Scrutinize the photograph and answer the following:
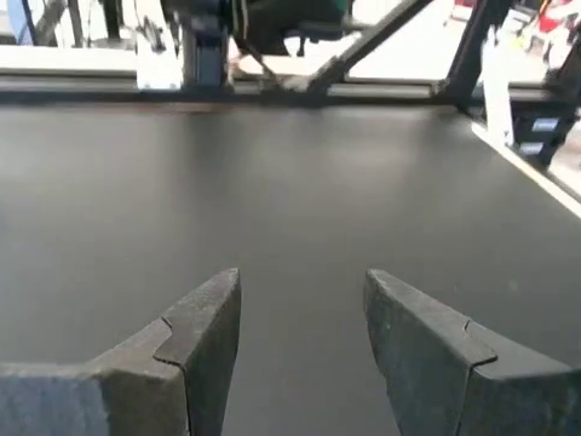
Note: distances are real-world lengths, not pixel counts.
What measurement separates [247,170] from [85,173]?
14.5cm

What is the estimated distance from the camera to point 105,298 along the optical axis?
0.788 ft

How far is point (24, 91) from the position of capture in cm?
41.6

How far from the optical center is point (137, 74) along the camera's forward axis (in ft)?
1.549

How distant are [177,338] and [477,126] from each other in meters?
0.564

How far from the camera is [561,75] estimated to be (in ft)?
2.202

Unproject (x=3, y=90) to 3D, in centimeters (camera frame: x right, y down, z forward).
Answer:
(-31.4, -13.9, 41.0)

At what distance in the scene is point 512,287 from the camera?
30.5 centimetres

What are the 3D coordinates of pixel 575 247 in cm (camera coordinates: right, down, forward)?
(25.4, 2.7, 35.9)

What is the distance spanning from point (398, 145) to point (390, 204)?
0.401ft

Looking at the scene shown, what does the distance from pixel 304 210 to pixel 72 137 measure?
243mm

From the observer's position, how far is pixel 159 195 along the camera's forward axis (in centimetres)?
32.7

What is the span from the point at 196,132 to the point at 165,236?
6.58 inches

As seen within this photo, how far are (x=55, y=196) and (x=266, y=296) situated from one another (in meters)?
0.193

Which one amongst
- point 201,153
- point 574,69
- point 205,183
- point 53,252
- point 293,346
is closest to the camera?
point 293,346

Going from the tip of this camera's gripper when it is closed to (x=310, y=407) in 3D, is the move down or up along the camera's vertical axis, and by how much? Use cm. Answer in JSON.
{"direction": "down", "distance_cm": 8.1}

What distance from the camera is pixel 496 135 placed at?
1.717ft

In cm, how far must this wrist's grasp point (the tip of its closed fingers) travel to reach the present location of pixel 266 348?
13.5

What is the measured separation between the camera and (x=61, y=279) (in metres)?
0.246

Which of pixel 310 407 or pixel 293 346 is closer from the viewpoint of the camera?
pixel 310 407

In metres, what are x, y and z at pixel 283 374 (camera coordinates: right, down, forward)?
(-0.004, 0.088, 0.220)

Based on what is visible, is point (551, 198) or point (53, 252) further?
point (551, 198)

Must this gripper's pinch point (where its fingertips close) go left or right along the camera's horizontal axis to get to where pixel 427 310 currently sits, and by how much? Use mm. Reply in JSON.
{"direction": "right", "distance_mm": 23}

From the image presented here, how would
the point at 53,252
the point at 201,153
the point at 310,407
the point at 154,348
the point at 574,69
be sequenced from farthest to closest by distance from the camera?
the point at 574,69
the point at 201,153
the point at 53,252
the point at 310,407
the point at 154,348

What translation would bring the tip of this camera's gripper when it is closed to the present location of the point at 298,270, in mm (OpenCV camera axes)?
(1, 18, 174)

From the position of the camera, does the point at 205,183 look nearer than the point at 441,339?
No

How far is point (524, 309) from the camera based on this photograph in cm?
28.9
